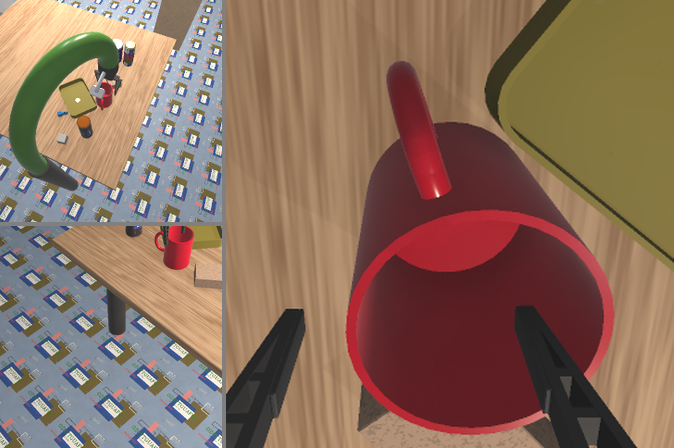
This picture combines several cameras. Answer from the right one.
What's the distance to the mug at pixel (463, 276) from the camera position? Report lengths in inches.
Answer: 9.8 inches
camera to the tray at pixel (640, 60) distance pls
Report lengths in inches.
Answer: 8.6 inches
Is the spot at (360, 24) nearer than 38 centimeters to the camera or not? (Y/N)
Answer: Y
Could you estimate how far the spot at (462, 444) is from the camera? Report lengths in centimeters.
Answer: 26.1 centimeters
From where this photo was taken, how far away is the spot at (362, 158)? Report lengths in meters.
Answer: 0.229 meters
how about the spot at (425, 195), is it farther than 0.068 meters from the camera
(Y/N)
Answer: Y
